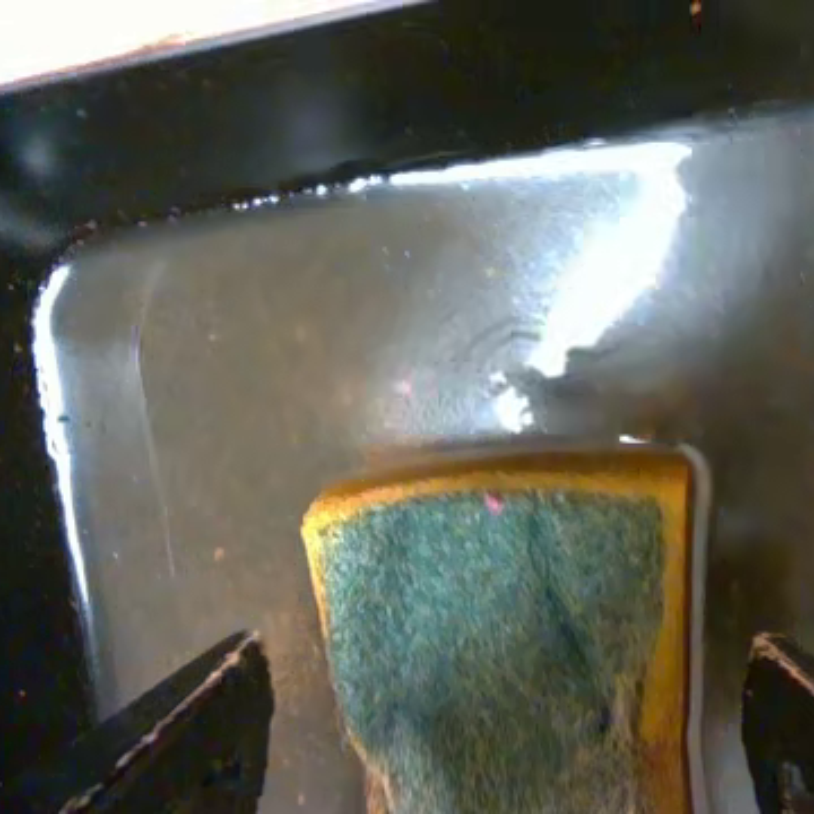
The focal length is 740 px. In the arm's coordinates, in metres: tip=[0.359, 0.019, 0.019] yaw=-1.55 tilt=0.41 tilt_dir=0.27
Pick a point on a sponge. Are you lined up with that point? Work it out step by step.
Sponge: pixel (500, 598)
Going straight down, the gripper lands at: (502, 672)
Gap right in the picture ≈ 0.000 m
Gap up in the picture ≈ 0.012 m
Picture right, in the arm's axes = (cos(yaw), sin(yaw)) = (cos(-1.55), sin(-1.55)) = (0.021, -1.000)
Picture up, in the arm's axes = (-sin(yaw), cos(yaw)) = (1.000, 0.021)
Move = gap right · picture right + gap up · picture up = 0.000 · (0.021, -1.000) + 0.012 · (1.000, 0.021) = (0.012, 0.000) m
Goal = tip + move = (0.359, 0.019) + (0.012, 0.000) = (0.371, 0.019) m
Length of the move = √(0.012² + 0.000²) = 0.012 m
Lined up (within 0.02 m)? 0.012 < 0.02, so yes
